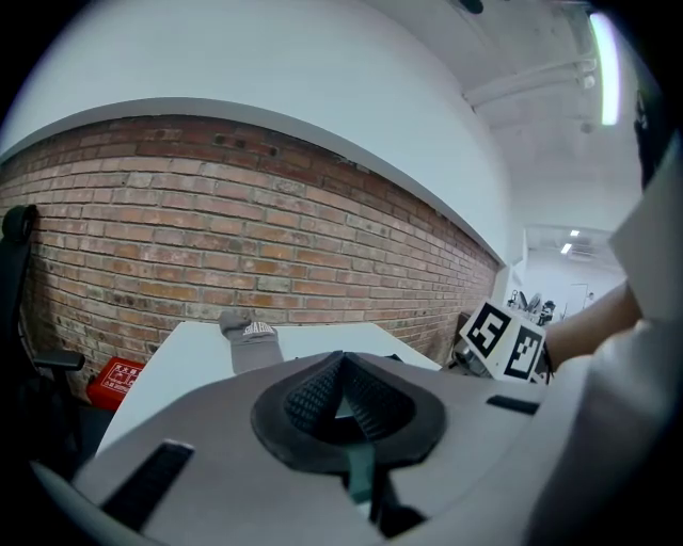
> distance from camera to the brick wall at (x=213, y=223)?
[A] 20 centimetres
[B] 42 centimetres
B
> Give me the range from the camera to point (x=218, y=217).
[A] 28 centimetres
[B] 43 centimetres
B
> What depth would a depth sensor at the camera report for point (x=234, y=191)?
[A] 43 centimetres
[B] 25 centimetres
A
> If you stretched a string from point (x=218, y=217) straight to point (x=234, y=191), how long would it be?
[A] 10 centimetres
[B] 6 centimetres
A
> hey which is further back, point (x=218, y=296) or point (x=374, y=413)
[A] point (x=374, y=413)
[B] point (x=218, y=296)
B
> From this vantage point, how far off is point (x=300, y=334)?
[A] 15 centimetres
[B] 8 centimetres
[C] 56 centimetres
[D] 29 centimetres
C
